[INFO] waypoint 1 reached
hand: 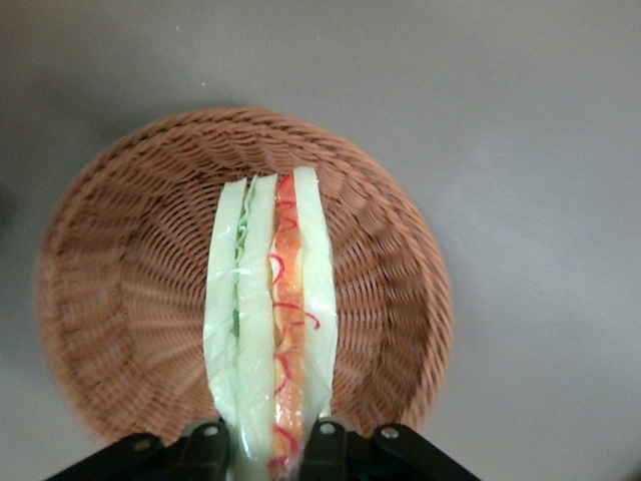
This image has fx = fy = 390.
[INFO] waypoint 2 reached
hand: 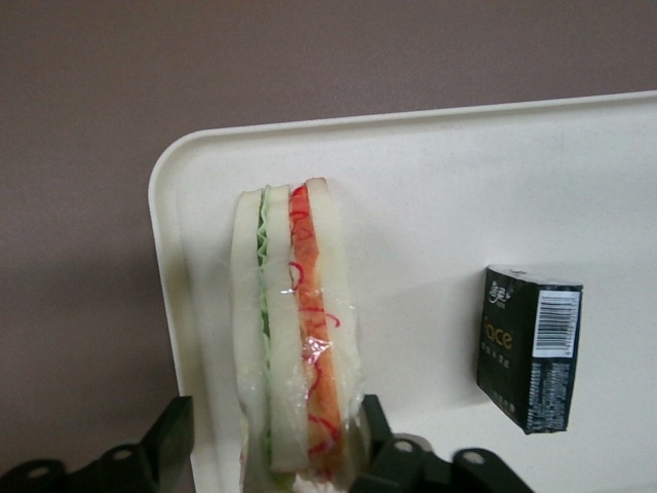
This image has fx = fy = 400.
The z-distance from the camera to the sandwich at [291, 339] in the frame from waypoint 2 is 15 centimetres.
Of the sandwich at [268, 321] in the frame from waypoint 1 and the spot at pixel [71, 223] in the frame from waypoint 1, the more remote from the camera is the spot at pixel [71, 223] in the frame from waypoint 1.
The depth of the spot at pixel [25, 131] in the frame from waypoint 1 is 31 centimetres.
